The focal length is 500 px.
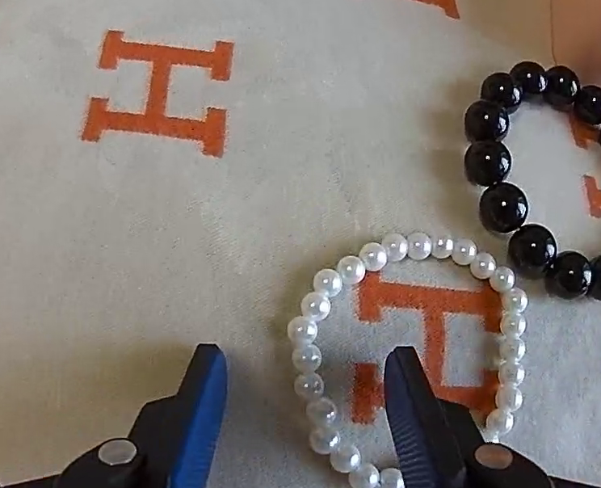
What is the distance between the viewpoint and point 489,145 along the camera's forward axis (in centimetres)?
14.5

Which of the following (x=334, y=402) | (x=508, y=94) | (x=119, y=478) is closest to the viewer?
(x=119, y=478)

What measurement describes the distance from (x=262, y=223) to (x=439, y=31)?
105mm

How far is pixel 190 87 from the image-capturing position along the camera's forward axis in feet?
0.499

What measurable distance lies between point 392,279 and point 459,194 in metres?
0.037

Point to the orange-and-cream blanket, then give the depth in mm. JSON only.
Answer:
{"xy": [157, 254], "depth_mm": 135}

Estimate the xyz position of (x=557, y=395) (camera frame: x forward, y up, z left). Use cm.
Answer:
(13.6, -4.8, -8.1)

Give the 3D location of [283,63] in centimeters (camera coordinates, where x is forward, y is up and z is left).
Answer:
(15.9, 6.1, 0.6)

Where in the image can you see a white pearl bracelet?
(464, 248)

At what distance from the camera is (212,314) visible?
132 mm

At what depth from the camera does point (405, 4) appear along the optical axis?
176 mm

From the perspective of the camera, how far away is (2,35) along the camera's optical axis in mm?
150

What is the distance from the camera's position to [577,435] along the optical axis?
0.435ft

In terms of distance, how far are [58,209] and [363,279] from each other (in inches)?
3.63

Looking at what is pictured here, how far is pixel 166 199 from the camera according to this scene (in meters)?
0.140

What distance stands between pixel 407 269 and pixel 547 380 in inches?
2.27

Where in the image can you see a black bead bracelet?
(496, 157)

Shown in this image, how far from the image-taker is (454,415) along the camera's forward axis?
9.1 cm

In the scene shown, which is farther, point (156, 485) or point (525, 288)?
point (525, 288)

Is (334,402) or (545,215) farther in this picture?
(545,215)
